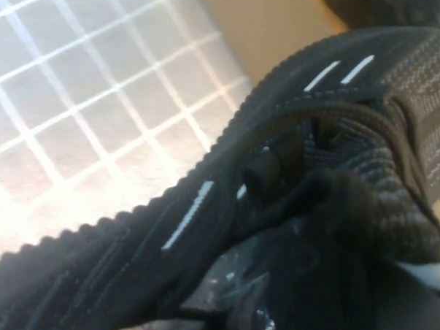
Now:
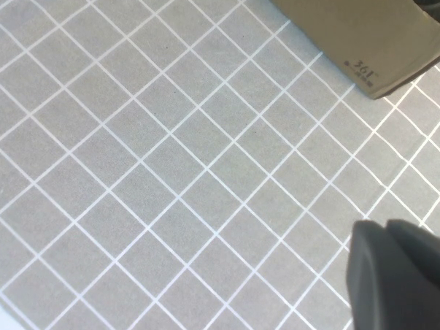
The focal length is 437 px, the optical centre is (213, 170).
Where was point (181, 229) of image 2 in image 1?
out of view
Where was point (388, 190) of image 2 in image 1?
out of view
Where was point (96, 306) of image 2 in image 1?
out of view
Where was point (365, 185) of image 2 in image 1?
out of view
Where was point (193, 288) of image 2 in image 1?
out of view
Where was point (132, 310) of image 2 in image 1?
out of view
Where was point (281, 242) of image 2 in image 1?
out of view
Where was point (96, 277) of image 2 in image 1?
out of view
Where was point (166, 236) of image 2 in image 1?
out of view
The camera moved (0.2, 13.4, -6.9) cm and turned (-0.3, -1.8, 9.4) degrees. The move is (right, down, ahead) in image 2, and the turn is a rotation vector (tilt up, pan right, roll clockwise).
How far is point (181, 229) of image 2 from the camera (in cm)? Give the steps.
Match in image 1: out of view, so can't triangulate
Depth ≈ 39.3 cm
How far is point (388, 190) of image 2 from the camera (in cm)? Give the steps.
Match in image 1: out of view, so can't triangulate
Depth ≈ 44.5 cm
